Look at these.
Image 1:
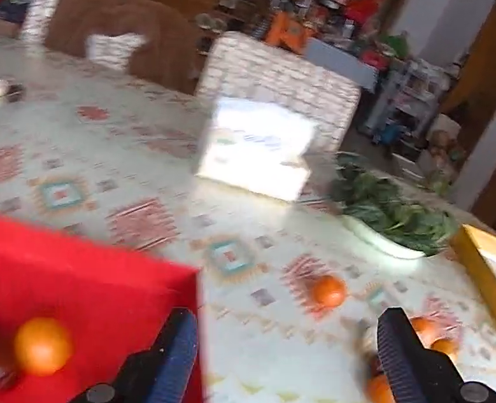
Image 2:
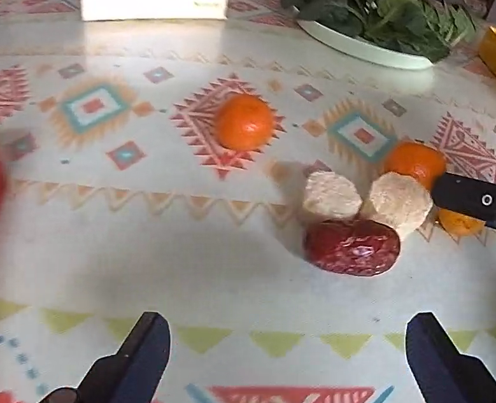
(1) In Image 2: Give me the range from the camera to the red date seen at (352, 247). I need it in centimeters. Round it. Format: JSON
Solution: {"answer_cm": 16}
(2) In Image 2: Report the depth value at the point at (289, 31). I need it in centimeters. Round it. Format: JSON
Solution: {"answer_cm": 35}
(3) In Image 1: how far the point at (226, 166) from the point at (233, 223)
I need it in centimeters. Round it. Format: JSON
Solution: {"answer_cm": 8}
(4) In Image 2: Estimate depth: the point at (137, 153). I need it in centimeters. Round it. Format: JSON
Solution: {"answer_cm": 22}
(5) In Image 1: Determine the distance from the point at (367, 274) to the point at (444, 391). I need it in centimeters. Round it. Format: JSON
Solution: {"answer_cm": 40}
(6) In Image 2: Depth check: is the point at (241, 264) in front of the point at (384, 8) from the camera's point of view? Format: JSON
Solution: {"answer": true}
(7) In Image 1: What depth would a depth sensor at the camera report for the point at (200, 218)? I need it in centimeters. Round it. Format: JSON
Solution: {"answer_cm": 42}
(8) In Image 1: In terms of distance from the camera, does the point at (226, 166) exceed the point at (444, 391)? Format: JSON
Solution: {"answer": true}
